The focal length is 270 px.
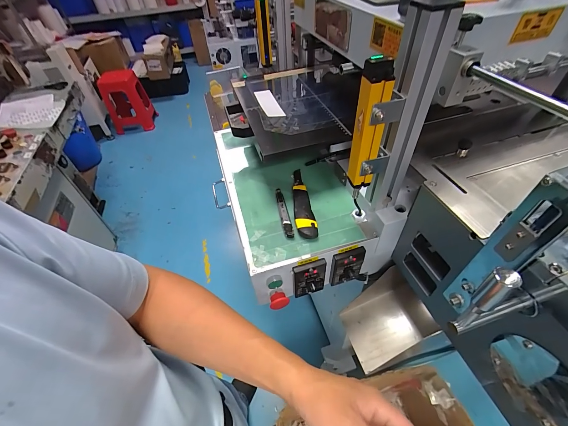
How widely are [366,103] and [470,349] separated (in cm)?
38.5

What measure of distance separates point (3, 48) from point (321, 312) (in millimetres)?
1966

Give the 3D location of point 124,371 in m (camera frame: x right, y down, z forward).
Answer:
(-0.146, 0.145, 0.244)

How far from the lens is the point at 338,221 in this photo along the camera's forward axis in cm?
52.9

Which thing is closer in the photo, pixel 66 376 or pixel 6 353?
pixel 6 353

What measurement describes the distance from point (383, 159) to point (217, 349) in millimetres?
344

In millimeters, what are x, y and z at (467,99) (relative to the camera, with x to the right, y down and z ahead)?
(462, -285, 673)

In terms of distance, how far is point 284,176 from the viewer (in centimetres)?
63.2

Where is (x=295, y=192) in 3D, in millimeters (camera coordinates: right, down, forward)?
(25, -43, 571)

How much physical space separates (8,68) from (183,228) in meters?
1.23

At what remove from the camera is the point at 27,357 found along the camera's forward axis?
0.17 metres

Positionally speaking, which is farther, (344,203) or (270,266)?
(344,203)

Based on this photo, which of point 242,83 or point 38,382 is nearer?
point 38,382

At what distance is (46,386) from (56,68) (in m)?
2.58

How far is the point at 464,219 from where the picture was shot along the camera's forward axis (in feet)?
1.19

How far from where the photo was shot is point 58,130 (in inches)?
45.72

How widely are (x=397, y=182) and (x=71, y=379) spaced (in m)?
0.46

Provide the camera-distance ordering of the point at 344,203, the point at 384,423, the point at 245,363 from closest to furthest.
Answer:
the point at 384,423, the point at 245,363, the point at 344,203

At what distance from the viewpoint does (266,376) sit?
287mm

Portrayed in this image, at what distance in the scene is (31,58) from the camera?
6.336ft

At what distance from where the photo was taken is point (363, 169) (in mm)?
407

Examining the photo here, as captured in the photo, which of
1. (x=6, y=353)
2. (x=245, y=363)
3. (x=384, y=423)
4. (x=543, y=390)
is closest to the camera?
(x=6, y=353)

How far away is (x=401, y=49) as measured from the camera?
1.053 feet
